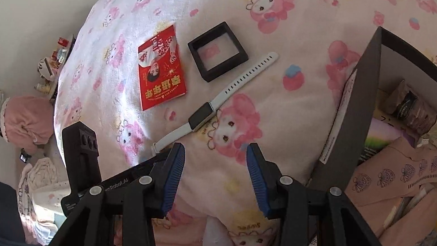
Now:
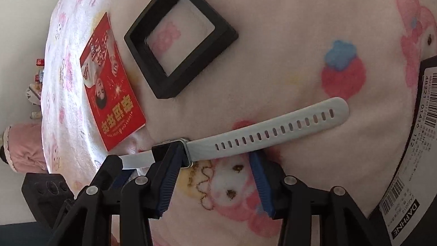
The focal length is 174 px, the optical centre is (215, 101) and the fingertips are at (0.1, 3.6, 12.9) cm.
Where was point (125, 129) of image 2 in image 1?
[167, 95]
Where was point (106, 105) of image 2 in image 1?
[157, 80]
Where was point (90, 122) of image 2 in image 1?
[134, 90]
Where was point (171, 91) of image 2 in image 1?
[208, 76]
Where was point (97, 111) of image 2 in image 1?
[145, 83]
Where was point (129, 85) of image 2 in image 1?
[180, 70]
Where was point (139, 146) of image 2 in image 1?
[173, 108]
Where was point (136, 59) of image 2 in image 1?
[194, 57]
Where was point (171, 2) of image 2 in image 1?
[218, 34]
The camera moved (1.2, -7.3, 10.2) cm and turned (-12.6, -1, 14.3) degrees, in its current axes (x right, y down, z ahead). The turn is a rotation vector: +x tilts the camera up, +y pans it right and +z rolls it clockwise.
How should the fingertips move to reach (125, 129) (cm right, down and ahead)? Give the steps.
Same point in image 1: (167, 95)
Lens distortion: significant, but it mostly cancels in the depth
Corrected for the turn = (167, 95) rotated by (12.6, 1, -14.3) degrees = (164, 68)
Disparity in y = 68 - 129 = -61 px
Pixels from centre = 68 - 101 = -33 px
Depth = (focal length * move down - pixels from centre * move ahead) / disparity = (174 * (-7.3) - (-33) * 10.2) / (-61) = (-1270.2 - (-336.6)) / (-61) = -933.6 / (-61) = 15.3 cm
Right of the camera ≈ -8.8 cm
Down from the camera ≈ 2.7 cm
From the fingertips = (right, down, depth) - fingertips = (-8.8, 2.7, 15.3) - (0.1, 3.6, 12.9) = (-8.9, -0.9, 2.4) cm
Between the fingers? no
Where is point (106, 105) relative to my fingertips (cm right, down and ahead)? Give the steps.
Same point in image 1: (157, 80)
Lens distortion: significant, but it mostly cancels in the depth
Corrected for the turn = (157, 80) rotated by (12.6, 1, -14.3) degrees = (150, 56)
Disparity in y = 56 - 105 = -49 px
Pixels from centre = 56 - 101 = -45 px
Depth = (focal length * move down - pixels from centre * move ahead) / disparity = (174 * (-7.3) - (-45) * 10.2) / (-49) = (-1270.2 - (-459)) / (-49) = -811.2 / (-49) = 16.6 cm
Right of the camera ≈ -12.0 cm
Down from the camera ≈ 0.4 cm
From the fingertips = (right, down, depth) - fingertips = (-12.0, 0.4, 16.6) - (0.1, 3.6, 12.9) = (-12.1, -3.2, 3.7) cm
Between the fingers? no
